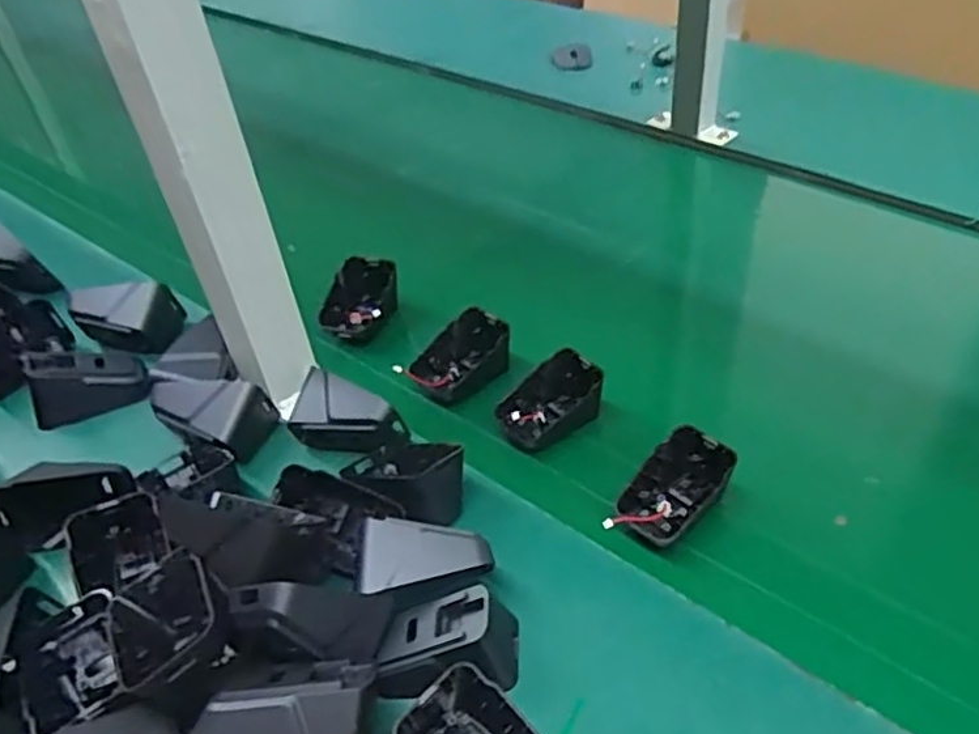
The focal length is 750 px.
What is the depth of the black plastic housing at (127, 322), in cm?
55.7
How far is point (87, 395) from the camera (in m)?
0.492
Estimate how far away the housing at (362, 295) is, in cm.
61.3
